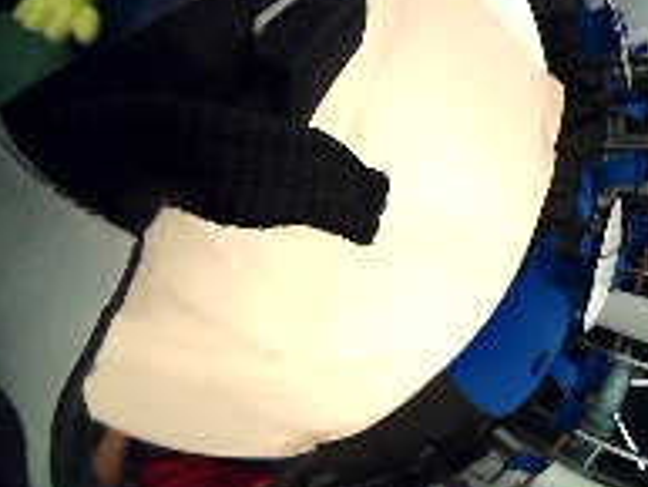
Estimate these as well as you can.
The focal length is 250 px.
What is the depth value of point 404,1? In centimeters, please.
22.7 cm

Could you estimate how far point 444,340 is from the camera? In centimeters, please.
41.8 cm

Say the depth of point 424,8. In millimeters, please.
239 mm

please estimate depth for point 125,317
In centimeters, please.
21.9 cm

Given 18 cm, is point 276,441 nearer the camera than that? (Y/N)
N

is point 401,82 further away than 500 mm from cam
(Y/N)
N

